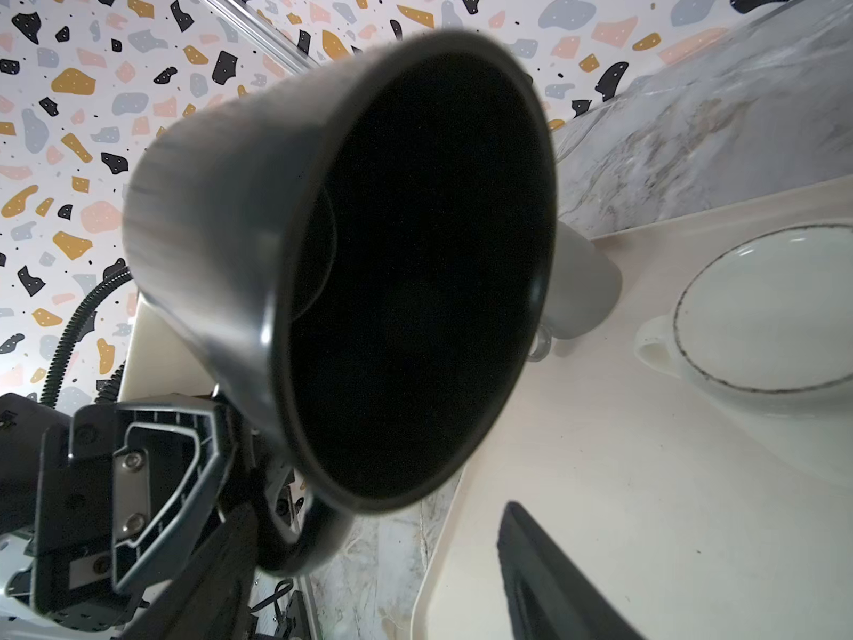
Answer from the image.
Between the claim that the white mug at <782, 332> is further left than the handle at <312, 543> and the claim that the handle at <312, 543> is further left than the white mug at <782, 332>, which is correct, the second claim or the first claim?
the second claim
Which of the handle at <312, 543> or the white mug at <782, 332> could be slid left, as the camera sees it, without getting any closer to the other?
the handle
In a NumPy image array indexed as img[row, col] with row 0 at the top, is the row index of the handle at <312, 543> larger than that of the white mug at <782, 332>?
yes
